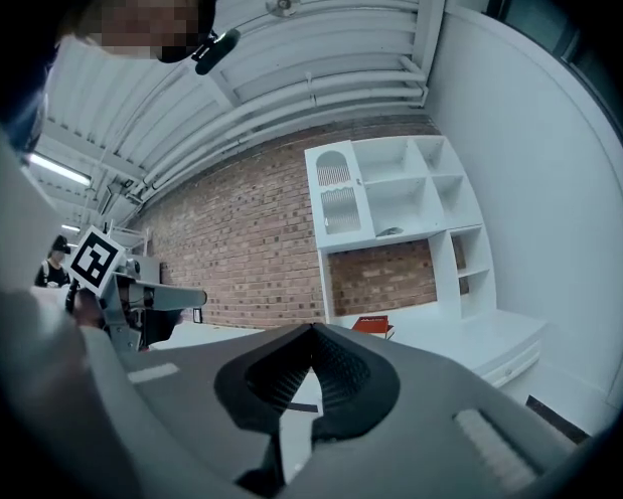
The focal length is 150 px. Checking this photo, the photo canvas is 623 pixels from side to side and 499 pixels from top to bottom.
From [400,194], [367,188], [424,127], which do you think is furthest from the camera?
[424,127]

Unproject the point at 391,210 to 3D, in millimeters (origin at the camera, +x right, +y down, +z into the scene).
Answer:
(533, -261, 935)

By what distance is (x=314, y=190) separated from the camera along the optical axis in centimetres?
81.1

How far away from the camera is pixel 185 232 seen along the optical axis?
1.48 m

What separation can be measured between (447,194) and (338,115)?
121.0 cm

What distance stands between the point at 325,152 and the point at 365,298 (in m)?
0.97

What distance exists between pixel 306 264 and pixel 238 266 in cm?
60.9

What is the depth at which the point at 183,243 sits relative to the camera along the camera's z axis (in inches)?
57.54

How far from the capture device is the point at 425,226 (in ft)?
2.69

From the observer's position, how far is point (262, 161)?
4.390ft

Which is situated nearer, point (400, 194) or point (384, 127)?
point (400, 194)

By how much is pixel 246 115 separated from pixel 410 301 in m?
2.08

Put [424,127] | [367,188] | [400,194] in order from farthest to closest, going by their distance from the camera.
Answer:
[424,127], [400,194], [367,188]

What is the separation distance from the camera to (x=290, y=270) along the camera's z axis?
1.11m

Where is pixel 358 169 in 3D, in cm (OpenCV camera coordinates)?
(26.2, -44.6, 76.7)

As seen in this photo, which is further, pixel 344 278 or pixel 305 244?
pixel 305 244

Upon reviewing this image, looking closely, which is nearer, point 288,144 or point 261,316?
point 261,316

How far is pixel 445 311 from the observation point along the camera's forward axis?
2.233 ft

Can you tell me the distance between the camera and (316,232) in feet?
2.55

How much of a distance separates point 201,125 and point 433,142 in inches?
84.12

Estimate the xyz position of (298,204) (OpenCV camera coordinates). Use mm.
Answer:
(-104, -354, 1171)

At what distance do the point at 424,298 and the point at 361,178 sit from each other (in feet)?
2.89

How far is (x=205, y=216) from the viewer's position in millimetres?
1415
